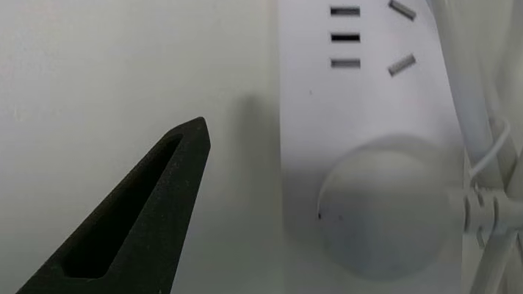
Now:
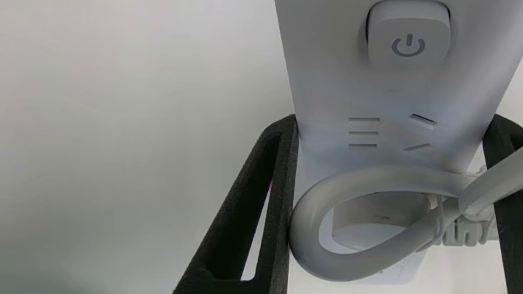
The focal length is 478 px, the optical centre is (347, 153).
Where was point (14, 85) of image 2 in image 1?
[230, 83]
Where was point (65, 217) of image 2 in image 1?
[261, 286]
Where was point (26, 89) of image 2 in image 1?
[244, 90]
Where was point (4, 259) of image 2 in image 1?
out of view
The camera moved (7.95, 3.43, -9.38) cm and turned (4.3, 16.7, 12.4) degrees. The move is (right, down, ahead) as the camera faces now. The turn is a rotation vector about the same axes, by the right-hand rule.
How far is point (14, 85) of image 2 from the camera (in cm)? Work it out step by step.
Same point in image 1: (230, 83)
Lens distortion: small
Corrected for the turn = (230, 83) rotated by (-4.3, -16.7, -12.4) degrees = (58, 159)
Parallax in y = 159 - 85 = 74 px
Pixels from centre = 159 - 153 = 6 px
Depth = (focal length · move down - pixels from centre · move ahead) / parallax = (478 · 3.43 - 6 · (-9.38)) / 74 = (1639.54 - (-56.28)) / 74 = 1695.82 / 74 = 22.9 cm
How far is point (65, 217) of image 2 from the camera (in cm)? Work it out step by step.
Same point in image 1: (261, 286)
Lens distortion: small
Corrected for the turn = (261, 286) rotated by (-4.3, -16.7, -12.4) degrees = (141, 374)
Parallax in y = 374 - 217 = 157 px
Pixels from centre = 374 - 153 = 221 px
Depth = (focal length · move down - pixels from centre · move ahead) / parallax = (478 · 3.43 - 221 · (-9.38)) / 157 = (1639.54 - (-2072.98)) / 157 = 3712.52 / 157 = 23.6 cm
